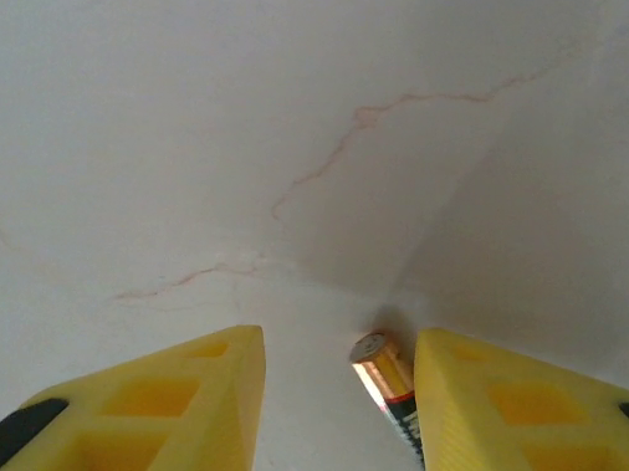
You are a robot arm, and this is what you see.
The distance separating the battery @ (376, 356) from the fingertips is 8mm.
